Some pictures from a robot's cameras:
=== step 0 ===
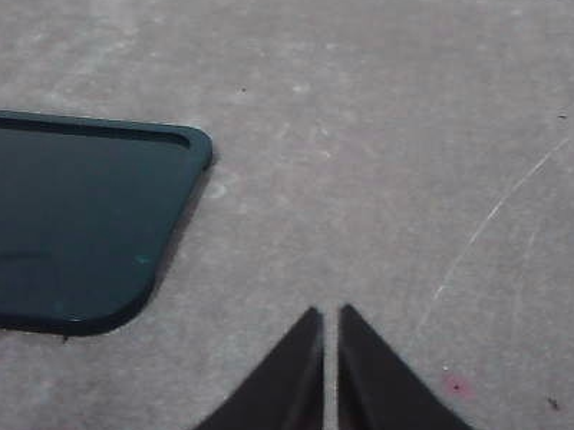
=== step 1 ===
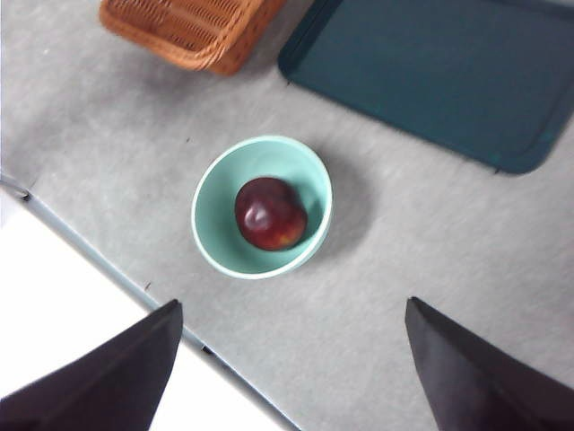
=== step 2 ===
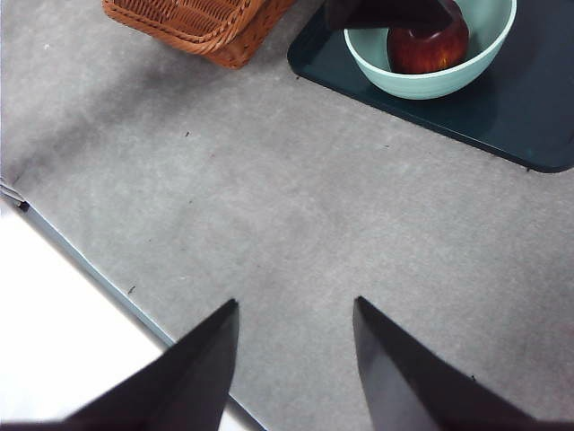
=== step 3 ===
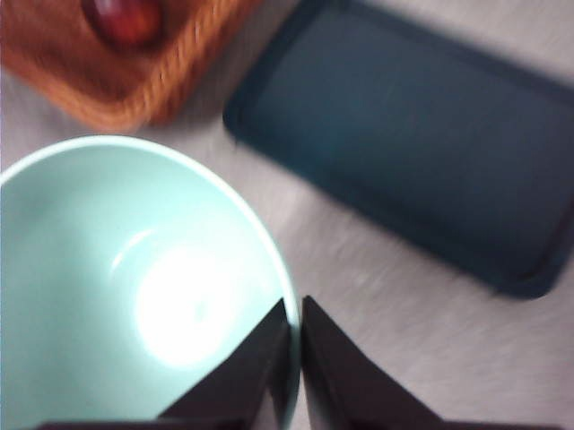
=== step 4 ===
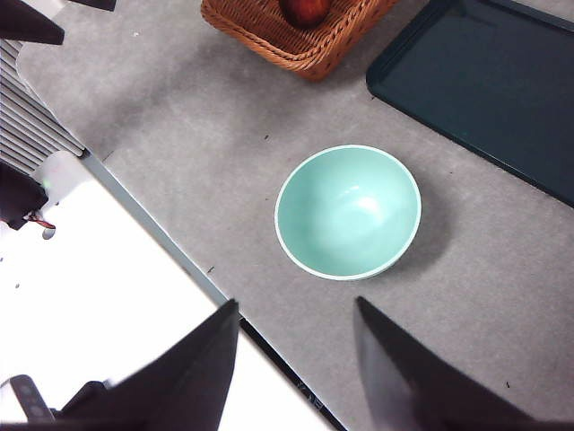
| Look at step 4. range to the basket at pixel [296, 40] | 19.1 inches |
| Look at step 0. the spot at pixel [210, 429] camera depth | 3.3 inches |
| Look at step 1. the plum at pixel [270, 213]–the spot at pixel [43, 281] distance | 11.6 inches |
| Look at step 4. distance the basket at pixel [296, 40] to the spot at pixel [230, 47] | 3.7 inches |
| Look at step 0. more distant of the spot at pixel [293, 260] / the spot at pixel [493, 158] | The spot at pixel [493, 158] |
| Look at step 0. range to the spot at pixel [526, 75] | 19.4 inches |
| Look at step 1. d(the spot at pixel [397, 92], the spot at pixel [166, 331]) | 12.9 inches |
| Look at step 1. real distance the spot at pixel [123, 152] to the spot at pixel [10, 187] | 6.9 inches |
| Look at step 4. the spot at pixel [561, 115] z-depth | 14.2 inches |
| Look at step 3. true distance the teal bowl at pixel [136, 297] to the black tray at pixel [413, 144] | 8.6 inches |
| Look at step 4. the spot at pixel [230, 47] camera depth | 20.7 inches |
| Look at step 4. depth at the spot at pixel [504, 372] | 12.0 inches |
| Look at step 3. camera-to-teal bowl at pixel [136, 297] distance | 6.6 inches |
